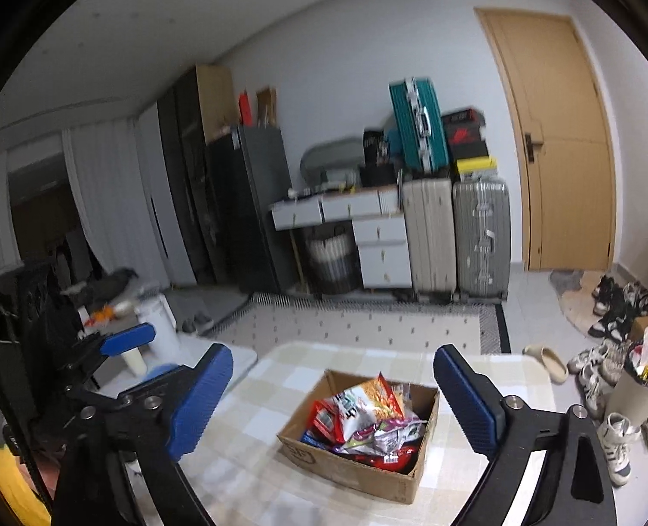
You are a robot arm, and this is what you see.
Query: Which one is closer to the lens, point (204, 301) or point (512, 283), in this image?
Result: point (512, 283)
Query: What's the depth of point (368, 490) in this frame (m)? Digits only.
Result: 0.24
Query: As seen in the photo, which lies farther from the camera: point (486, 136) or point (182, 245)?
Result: point (182, 245)
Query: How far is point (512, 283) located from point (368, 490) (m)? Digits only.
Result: 1.73
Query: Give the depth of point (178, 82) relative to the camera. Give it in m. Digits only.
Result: 1.84
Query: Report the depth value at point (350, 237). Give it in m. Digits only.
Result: 1.76
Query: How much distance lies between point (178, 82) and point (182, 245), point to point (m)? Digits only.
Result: 1.73
